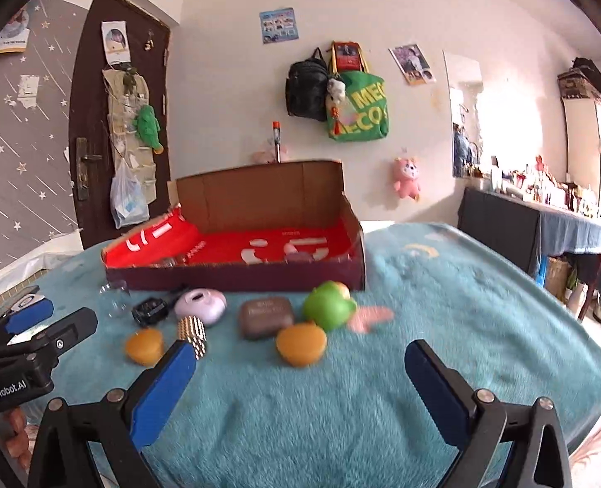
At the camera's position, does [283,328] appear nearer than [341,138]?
Yes

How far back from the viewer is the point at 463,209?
1336mm

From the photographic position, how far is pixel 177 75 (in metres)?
1.219

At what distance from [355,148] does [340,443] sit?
1.416 metres

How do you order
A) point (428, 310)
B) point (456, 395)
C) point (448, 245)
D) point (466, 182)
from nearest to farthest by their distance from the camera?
point (456, 395) < point (428, 310) < point (448, 245) < point (466, 182)

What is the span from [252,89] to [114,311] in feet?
4.612

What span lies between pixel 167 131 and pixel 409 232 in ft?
4.996

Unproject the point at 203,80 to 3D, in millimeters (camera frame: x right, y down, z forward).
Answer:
(-582, -1013, 1237)

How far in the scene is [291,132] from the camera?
132.6 cm

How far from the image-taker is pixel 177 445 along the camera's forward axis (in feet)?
0.329

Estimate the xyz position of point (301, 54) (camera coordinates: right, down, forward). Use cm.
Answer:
(0.8, -110.5, 117.4)

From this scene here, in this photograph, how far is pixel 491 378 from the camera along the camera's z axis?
126 millimetres

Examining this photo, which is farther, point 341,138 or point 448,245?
point 341,138

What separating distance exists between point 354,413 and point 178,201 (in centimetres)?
53.4

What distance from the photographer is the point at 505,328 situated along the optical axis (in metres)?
0.172

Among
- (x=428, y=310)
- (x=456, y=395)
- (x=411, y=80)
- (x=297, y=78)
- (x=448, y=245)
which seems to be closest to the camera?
(x=456, y=395)

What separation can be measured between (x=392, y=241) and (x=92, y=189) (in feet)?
3.624

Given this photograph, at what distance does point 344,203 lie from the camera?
399mm

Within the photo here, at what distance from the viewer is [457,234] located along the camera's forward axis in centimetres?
44.1

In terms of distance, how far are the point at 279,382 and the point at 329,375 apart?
36 mm

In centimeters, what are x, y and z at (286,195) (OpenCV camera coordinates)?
(-2.8, -9.6, 50.0)

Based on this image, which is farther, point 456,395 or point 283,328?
point 283,328

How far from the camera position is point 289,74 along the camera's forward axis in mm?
1044
